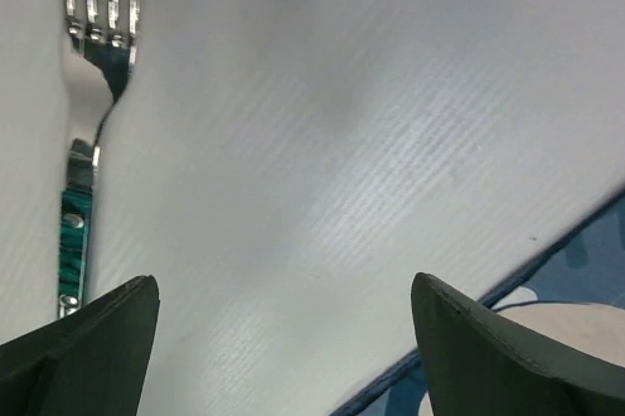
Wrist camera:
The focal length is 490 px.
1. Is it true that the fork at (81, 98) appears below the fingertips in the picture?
No.
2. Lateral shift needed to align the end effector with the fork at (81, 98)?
7.2 cm left.
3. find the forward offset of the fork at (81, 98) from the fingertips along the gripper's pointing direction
6.3 cm.
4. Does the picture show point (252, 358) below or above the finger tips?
Below.
